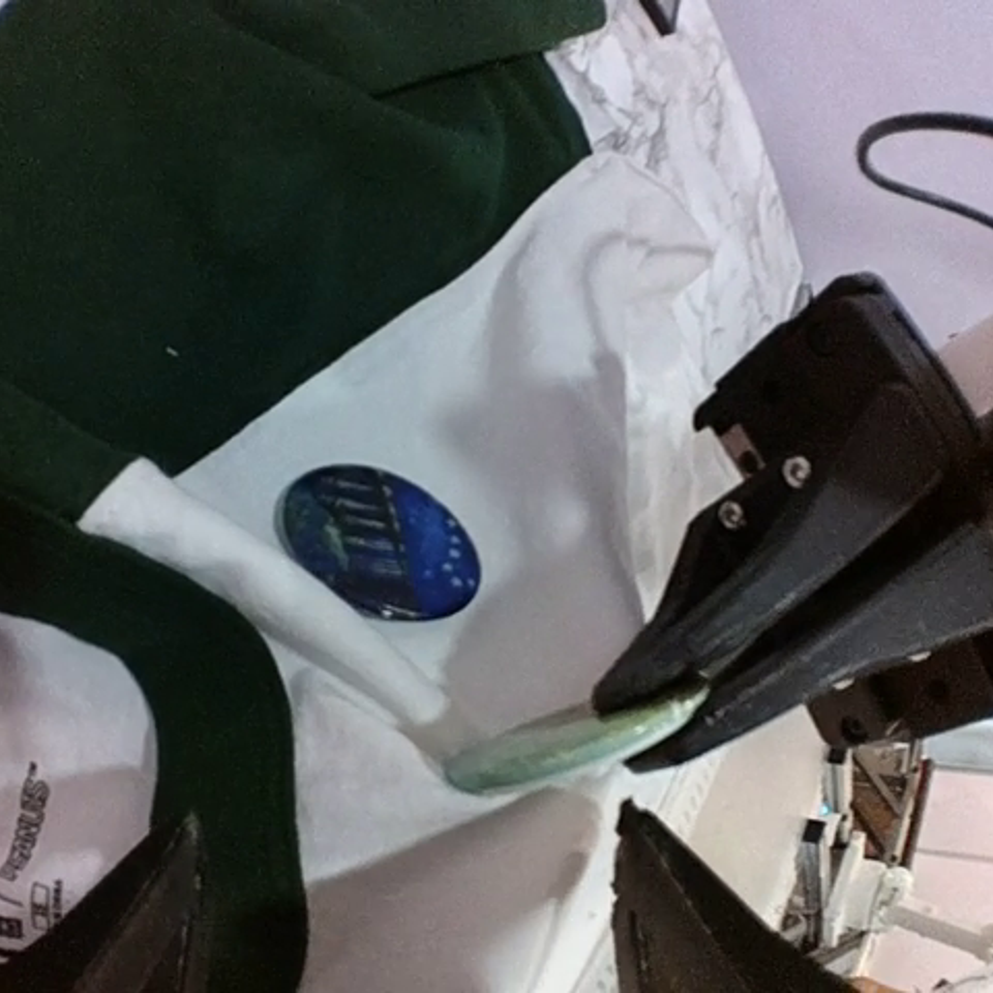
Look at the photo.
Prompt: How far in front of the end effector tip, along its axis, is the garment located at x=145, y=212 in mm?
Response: 93 mm.

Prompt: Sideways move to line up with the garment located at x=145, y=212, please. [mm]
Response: 59 mm to the left.

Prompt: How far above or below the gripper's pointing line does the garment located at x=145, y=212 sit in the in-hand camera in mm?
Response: 82 mm up.

